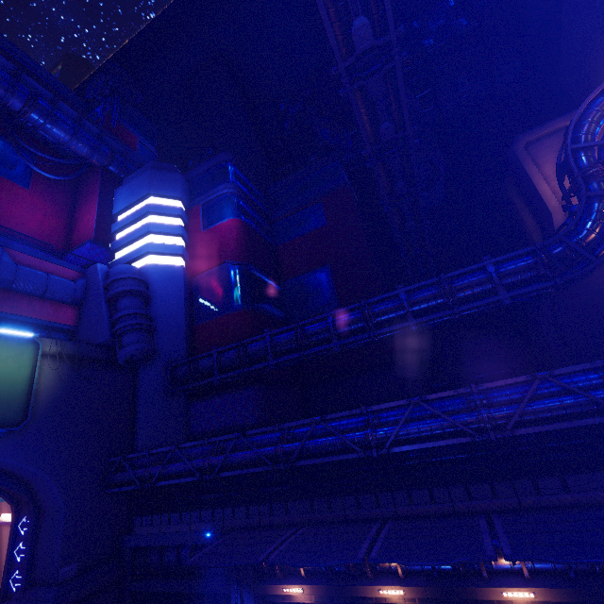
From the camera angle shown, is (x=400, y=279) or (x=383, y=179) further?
(x=400, y=279)

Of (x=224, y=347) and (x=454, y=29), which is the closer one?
(x=224, y=347)

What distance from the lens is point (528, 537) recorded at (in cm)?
992

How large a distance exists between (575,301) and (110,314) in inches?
1343

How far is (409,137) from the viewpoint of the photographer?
16.5 meters

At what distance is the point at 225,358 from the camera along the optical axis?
24.0m

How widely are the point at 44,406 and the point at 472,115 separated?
67.6 metres

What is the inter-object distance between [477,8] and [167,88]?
170 feet

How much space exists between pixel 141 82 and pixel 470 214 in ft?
202

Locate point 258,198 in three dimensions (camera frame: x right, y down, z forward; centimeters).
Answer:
(-563, -1325, 3872)

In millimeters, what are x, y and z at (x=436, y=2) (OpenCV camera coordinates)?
(22488, -50105, 50500)

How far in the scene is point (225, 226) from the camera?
3105 centimetres

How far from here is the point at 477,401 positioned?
44.6 ft

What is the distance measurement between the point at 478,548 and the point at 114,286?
27.0m

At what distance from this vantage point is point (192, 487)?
19594 mm

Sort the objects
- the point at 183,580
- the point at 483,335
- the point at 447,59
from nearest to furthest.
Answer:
1. the point at 183,580
2. the point at 483,335
3. the point at 447,59

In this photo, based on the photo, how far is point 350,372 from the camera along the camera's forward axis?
29.1 metres

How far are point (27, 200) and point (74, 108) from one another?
11456 mm

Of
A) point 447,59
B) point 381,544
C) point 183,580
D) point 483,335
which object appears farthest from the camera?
point 447,59

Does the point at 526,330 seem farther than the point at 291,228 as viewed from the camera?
No

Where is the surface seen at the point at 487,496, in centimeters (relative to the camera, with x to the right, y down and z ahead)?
(802, 842, 1305)

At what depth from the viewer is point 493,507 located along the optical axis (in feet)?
42.1

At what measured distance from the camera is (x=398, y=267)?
43312 millimetres
